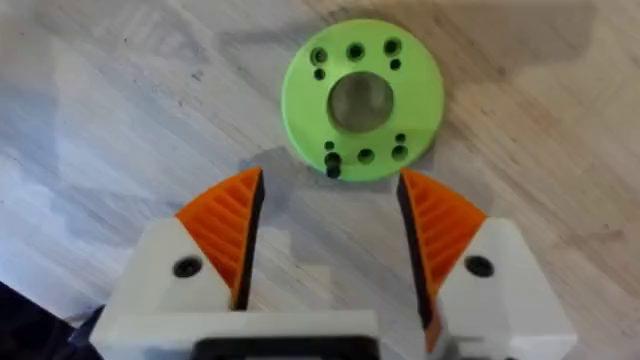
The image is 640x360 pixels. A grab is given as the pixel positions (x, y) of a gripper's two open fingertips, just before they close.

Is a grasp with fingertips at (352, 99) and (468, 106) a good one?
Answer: Yes

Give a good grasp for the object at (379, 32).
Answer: [[351, 196], [360, 97]]

